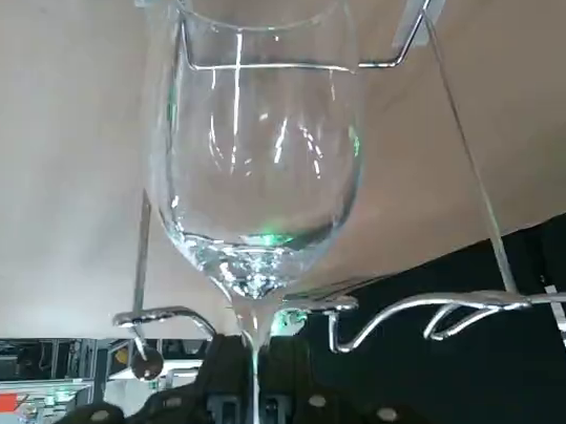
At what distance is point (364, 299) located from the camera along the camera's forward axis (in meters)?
1.132

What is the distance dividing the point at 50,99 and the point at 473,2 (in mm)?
381

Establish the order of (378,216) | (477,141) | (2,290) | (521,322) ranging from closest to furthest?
1. (477,141)
2. (378,216)
3. (2,290)
4. (521,322)

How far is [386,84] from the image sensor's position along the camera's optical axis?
0.405 metres

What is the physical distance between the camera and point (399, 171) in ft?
1.853

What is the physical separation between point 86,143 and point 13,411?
5.263 meters

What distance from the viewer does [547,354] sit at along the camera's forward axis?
1.084 metres

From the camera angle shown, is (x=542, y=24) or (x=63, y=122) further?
(x=63, y=122)

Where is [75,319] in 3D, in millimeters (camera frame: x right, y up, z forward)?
(-643, -334, 1243)

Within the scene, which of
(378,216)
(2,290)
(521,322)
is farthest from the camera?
(521,322)

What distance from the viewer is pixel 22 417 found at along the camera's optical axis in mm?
4467

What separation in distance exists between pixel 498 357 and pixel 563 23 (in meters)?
1.032

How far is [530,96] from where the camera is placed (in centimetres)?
43.9

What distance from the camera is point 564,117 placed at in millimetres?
480

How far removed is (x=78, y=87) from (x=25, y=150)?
13.4 centimetres

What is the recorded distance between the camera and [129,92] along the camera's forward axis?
387mm

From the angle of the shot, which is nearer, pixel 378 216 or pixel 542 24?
pixel 542 24

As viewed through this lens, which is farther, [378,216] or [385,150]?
[378,216]

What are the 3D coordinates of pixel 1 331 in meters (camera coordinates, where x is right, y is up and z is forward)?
(-0.924, -0.392, 1.315)

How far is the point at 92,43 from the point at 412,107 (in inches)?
12.35

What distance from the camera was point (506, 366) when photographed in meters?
1.109

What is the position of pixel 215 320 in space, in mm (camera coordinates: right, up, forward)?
(-240, -389, 1440)

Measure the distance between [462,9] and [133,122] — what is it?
1.060 feet
